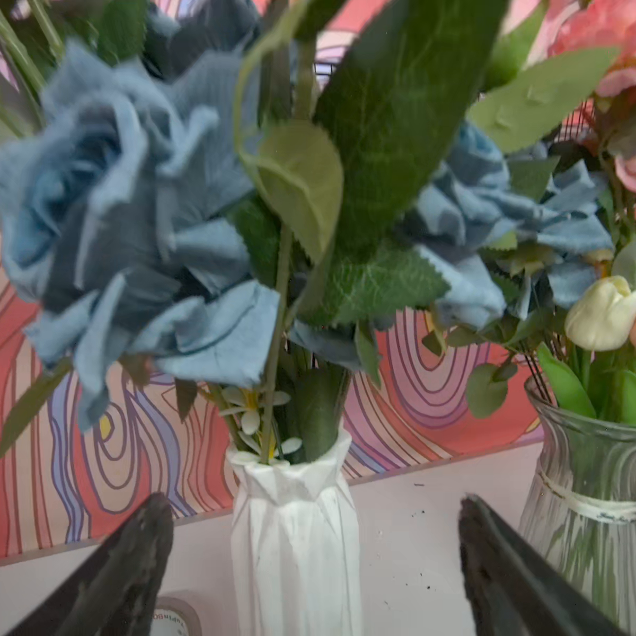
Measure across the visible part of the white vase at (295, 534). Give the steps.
Real size ≈ 6.8 cm
Edges: (231, 538), (358, 532)
Apparent size = sqrt((358 - 231)^2 + (538 - 532)^2) = 127 px
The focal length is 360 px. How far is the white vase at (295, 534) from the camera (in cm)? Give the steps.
Distance = focal length * real size / apparent size = 360 * 6.8 / 127 = 19.3 cm
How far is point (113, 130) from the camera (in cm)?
7.7
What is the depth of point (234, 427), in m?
0.183
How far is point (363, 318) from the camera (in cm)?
10.0
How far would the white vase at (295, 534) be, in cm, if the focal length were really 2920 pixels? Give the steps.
Distance = focal length * real size / apparent size = 2920 * 6.8 / 127 = 156.3 cm
